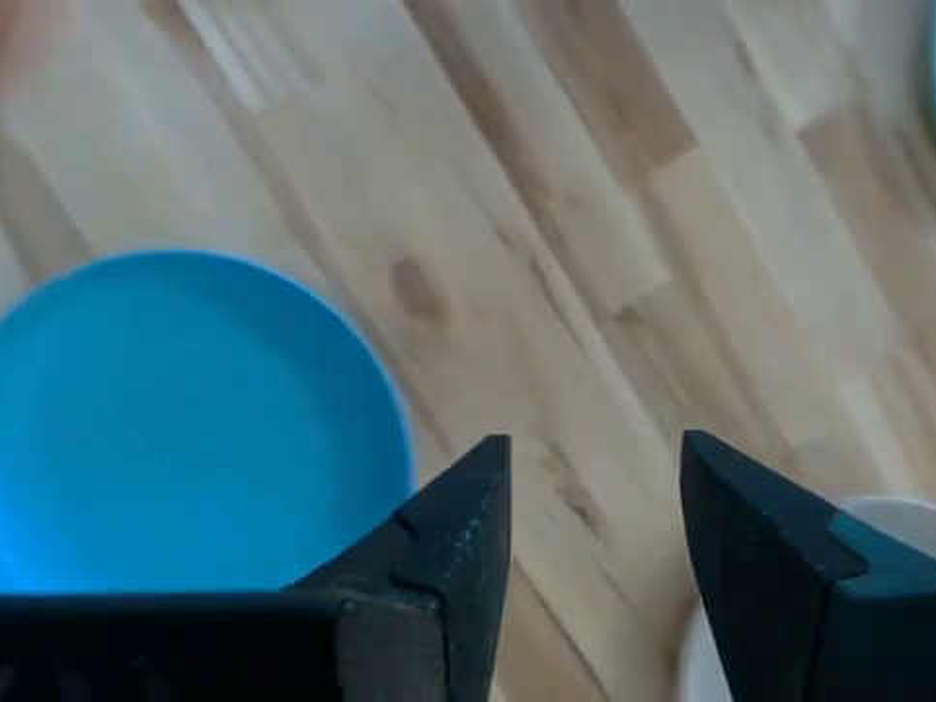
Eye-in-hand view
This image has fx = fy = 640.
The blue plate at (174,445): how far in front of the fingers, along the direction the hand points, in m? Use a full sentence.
The forward distance from the fingertips along the approach axis to the blue plate at (174,445) is 0.163 metres.
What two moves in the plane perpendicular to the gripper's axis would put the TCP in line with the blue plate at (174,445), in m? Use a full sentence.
The sideways and vertical offset from the gripper's axis to the blue plate at (174,445) is 0.181 metres to the left and 0.088 metres down.
